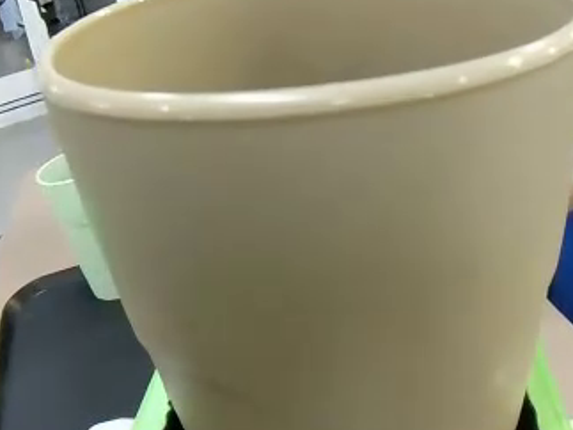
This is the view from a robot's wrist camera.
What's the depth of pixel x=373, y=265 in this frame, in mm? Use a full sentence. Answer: The range from the camera to pixel x=373, y=265 is 66 mm.
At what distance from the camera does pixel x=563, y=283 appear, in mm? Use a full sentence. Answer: The distance from the camera to pixel x=563, y=283 is 687 mm.
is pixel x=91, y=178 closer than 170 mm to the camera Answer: Yes
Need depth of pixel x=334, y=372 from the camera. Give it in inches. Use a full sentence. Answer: The estimated depth of pixel x=334, y=372 from the camera is 3.0 in.
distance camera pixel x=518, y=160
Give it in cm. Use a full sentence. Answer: Along the camera's viewing axis, pixel x=518, y=160 is 6.4 cm out.
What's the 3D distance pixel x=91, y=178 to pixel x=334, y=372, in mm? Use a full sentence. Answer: The 3D distance between pixel x=91, y=178 and pixel x=334, y=372 comes to 36 mm.
